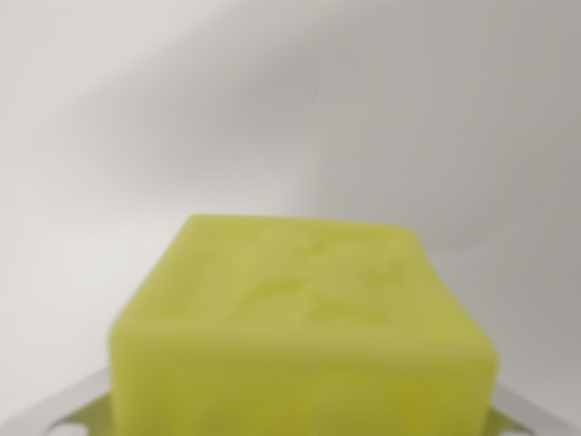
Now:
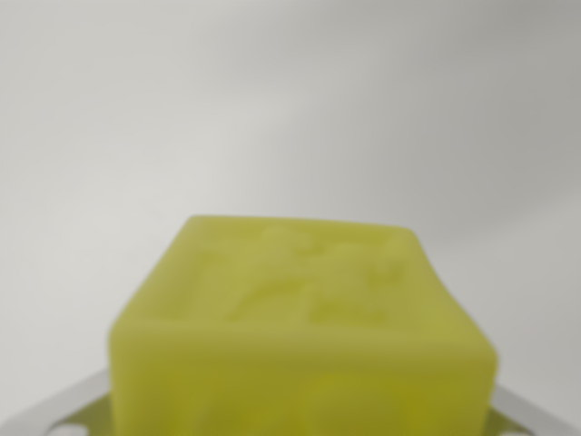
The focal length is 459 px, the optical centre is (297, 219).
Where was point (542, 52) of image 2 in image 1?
out of view
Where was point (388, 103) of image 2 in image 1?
[485, 128]
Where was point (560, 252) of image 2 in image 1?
out of view
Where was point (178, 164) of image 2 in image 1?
[40, 257]
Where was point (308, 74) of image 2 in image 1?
[311, 66]
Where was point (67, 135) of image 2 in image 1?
out of view
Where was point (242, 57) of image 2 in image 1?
[163, 29]
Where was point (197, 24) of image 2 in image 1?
out of view
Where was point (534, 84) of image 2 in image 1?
out of view
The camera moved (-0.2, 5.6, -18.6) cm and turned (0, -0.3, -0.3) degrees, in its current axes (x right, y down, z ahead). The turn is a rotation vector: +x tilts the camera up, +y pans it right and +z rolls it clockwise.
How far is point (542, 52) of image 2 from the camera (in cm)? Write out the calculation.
Match in image 1: out of view, so can't triangulate
Depth ≈ 33.2 cm
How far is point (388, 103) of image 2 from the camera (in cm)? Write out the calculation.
Match in image 1: (485, 128)
Lens distortion: small
Without the rotation = (485, 128) rotated by (0, 0.3, 0.3) degrees = (488, 129)
Parallax in x = 488 − 388 = 100 px
Pixels from centre = 488 − 297 = 191 px
Depth = (focal length × move right − pixels from centre × move ahead) / parallax = (459 × (-0.2) − 191 × (-18.6)) / 100 = (-91.8 − (-3552.6)) / 100 = 3460.8 / 100 = 34.6 cm
